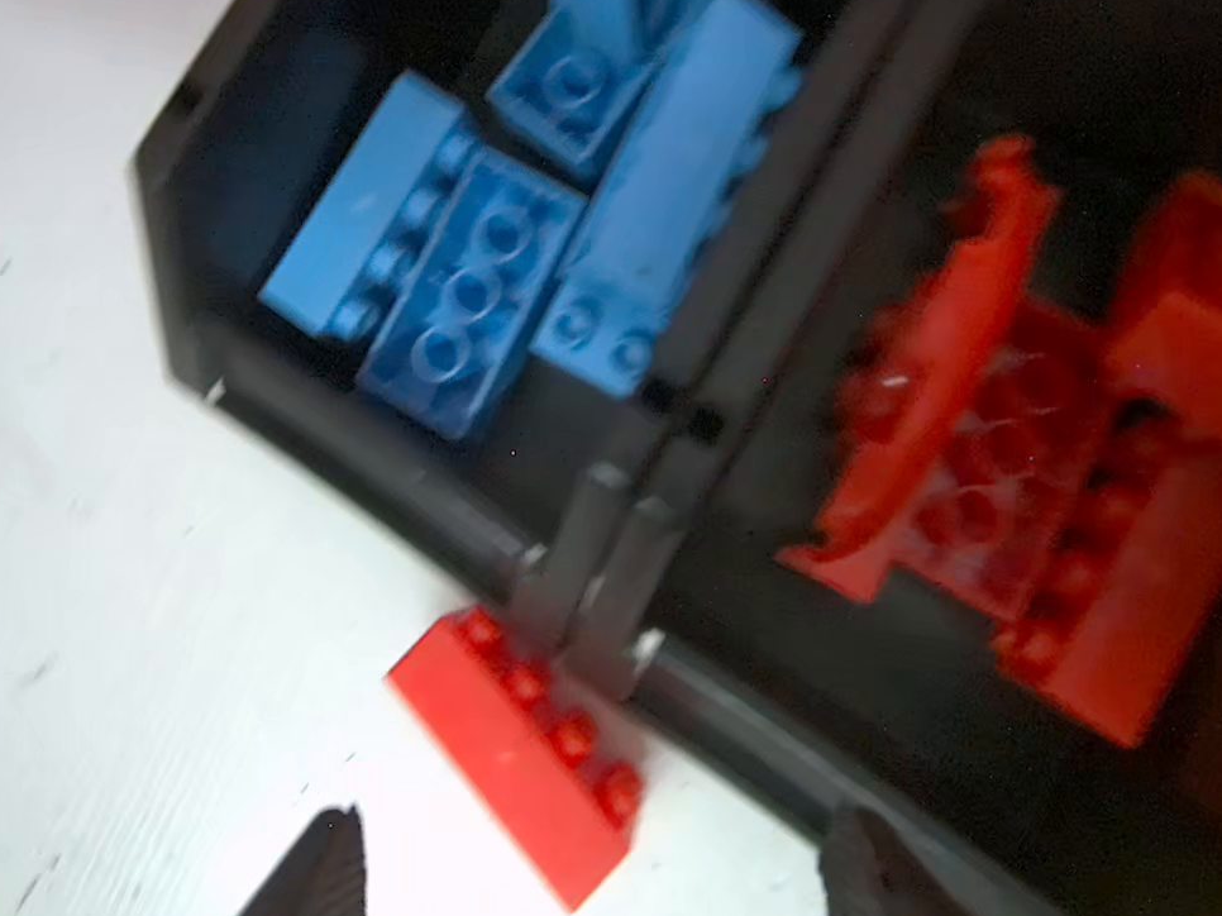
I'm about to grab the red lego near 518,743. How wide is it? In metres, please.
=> About 0.029 m.
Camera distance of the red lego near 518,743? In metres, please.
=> About 0.199 m.
